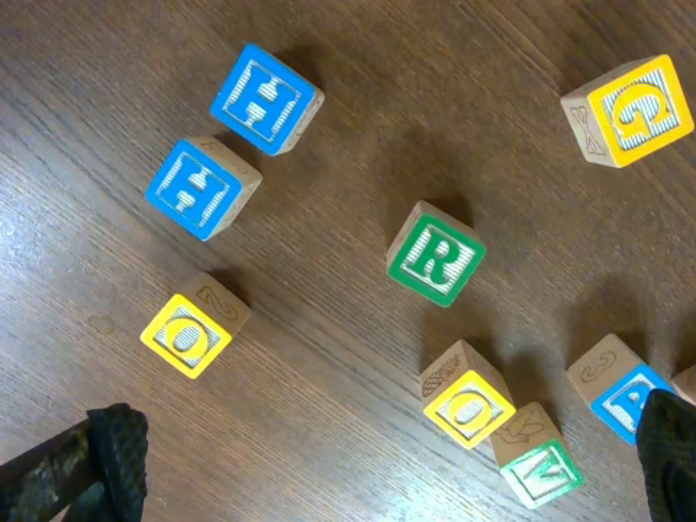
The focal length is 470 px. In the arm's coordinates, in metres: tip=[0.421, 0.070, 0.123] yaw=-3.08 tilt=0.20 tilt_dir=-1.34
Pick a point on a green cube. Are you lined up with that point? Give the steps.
Green cube: pixel (437, 253)
Going straight down, the gripper lands at: (385, 262)
Error right in the picture ≈ 0.021 m
Error up in the picture ≈ 0.013 m
Picture right, in the arm's axes = (cos(yaw), sin(yaw)) = (cos(-3.08), sin(-3.08)) = (-0.998, -0.062)
Picture up, in the arm's axes = (-sin(yaw), cos(yaw)) = (0.062, -0.998)
Move = error right * picture right + error up * picture up = 0.021 * (-0.998, -0.062) + 0.013 * (0.062, -0.998) = (-0.020, -0.014) m
New position = tip + move = (0.421, 0.070) + (-0.020, -0.014) = (0.401, 0.056) m
Length of the move = sqrt((-0.020)^2 + (-0.014)^2) = 0.024 m
Lined up (within 0.02 m)? 0.024 >= 0.02, so no
